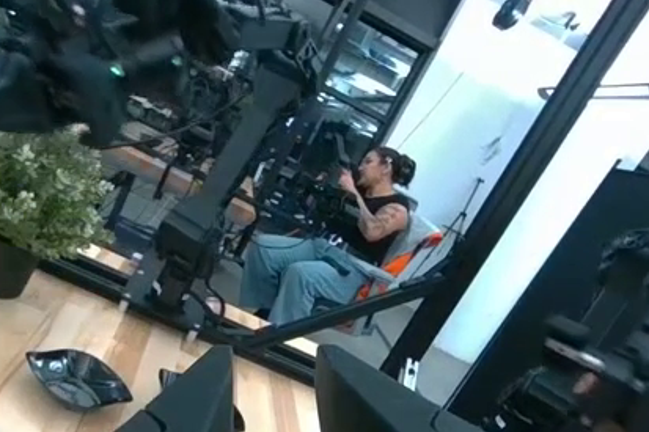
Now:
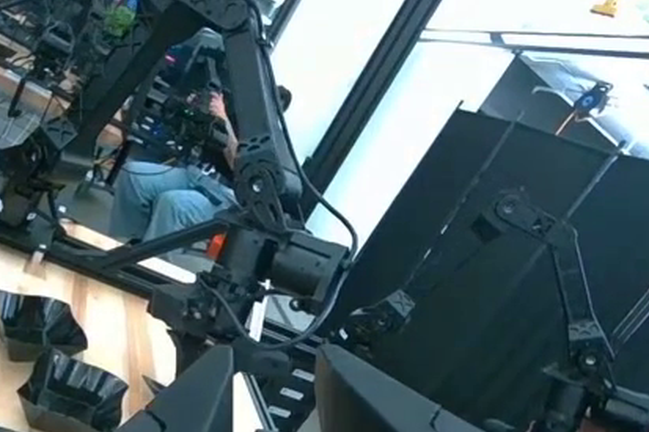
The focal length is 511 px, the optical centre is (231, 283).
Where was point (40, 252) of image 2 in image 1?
[194, 331]
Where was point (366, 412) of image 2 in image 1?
on the gripper
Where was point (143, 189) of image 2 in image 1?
[272, 261]
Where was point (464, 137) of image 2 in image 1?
[623, 201]
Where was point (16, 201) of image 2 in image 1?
[173, 284]
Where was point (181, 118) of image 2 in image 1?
[312, 193]
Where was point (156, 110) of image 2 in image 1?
[282, 184]
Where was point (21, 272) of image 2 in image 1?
[178, 350]
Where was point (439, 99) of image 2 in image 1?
[588, 159]
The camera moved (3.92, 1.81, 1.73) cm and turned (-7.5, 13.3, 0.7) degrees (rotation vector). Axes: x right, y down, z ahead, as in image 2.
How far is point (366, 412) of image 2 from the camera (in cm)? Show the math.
In image 1: it moves with the camera, so can't triangulate
Estimated depth ~ 7.7 cm
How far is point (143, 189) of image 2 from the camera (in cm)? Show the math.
In image 1: (272, 261)
Lens distortion: small
Corrected for the turn = (272, 261) rotated by (7.5, -13.3, -0.7) degrees = (152, 193)
Shift in x = 152 - 143 = 9 px, too small to triangulate
Estimated depth ~ 244.8 cm
